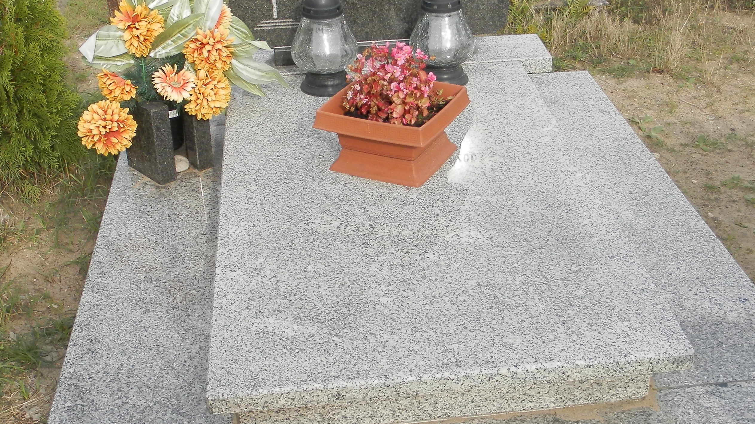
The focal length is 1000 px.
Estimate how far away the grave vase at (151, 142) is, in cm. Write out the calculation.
Endpoints: (147, 101), (155, 182)
Physical span ≈ 24.4 cm
Span in the image = √((155 − 147)² + (182 − 101)²) = 81 px
Distance from the camera = focal length × physical span ÷ span in the image = 1000 × 24.4 ÷ 81 = 301.2 cm
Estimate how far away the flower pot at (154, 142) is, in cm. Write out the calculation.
Endpoints: (150, 101), (160, 184)
Physical span ≈ 24.9 cm
Span in the image = √((160 − 150)² + (184 − 101)²) = 84 px
Distance from the camera = focal length × physical span ÷ span in the image = 1000 × 24.9 ÷ 84 = 296.4 cm
